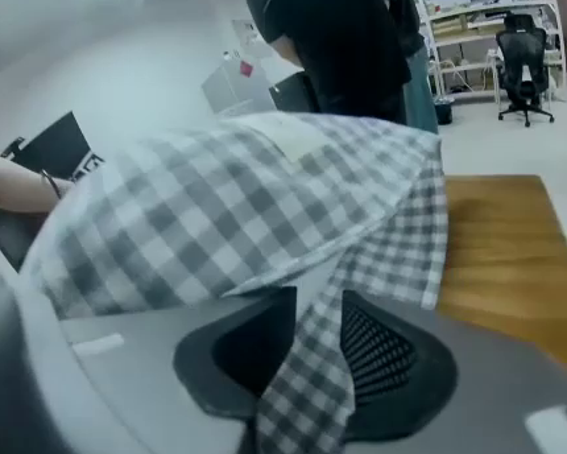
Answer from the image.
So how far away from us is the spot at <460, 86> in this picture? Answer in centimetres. 182.4 cm
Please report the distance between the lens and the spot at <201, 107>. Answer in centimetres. 191.9 cm
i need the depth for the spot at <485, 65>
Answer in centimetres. 123.7 cm
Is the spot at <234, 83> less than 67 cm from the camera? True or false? false
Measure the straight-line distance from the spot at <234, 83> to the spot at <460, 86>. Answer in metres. 3.235 m
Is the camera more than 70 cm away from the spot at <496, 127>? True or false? true
